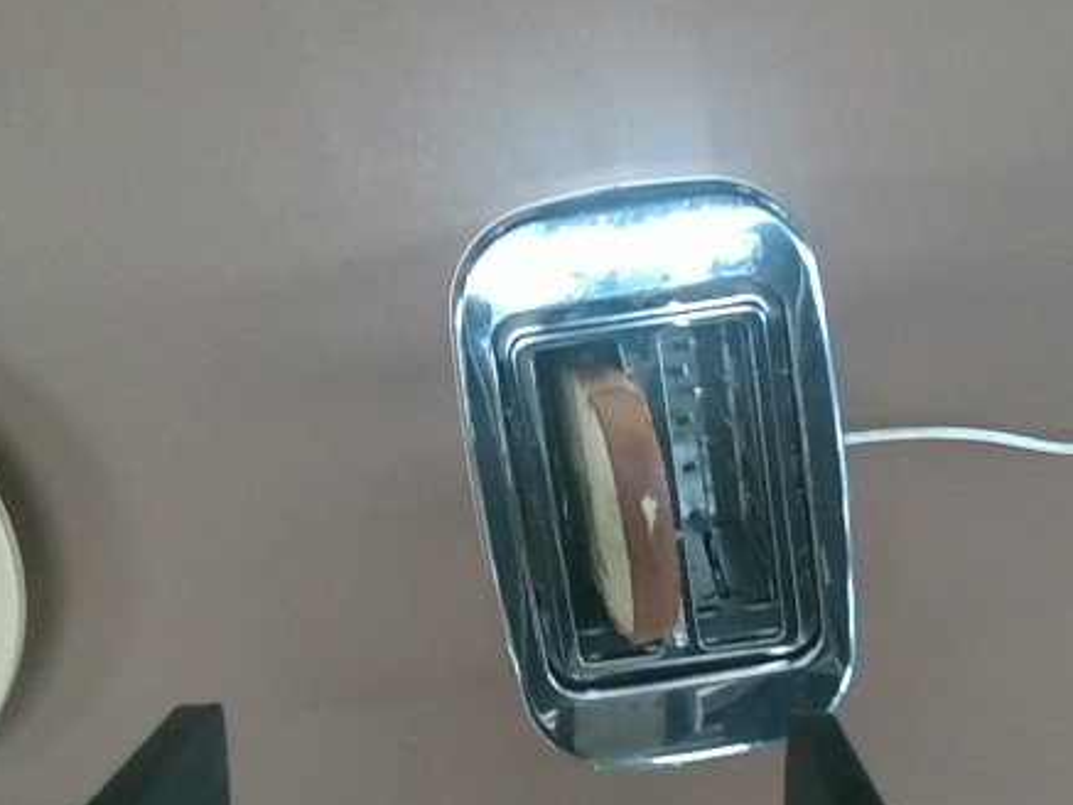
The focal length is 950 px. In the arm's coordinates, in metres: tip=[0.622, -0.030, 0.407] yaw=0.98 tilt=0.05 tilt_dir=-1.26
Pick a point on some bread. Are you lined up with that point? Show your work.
Bread: pixel (615, 455)
Where the gripper would land: (565, 443)
Gap right in the image ≈ 0.020 m
Gap up in the image ≈ 0.006 m
Image right, in the arm's axes = (cos(yaw), sin(yaw)) = (cos(0.98), sin(0.98)) = (0.557, 0.830)
Image up, in the arm's axes = (-sin(yaw), cos(yaw)) = (-0.830, 0.557)
Move = gap right * image right + gap up * image up = 0.020 * (0.557, 0.830) + 0.006 * (-0.830, 0.557) = (0.006, 0.020) m
New position = tip + move = (0.622, -0.030) + (0.006, 0.020) = (0.628, -0.010) m
Length of the move = sqrt(0.006^2 + 0.020^2) = 0.021 m
Lined up (within 0.02 m)? 0.021 >= 0.02, so no
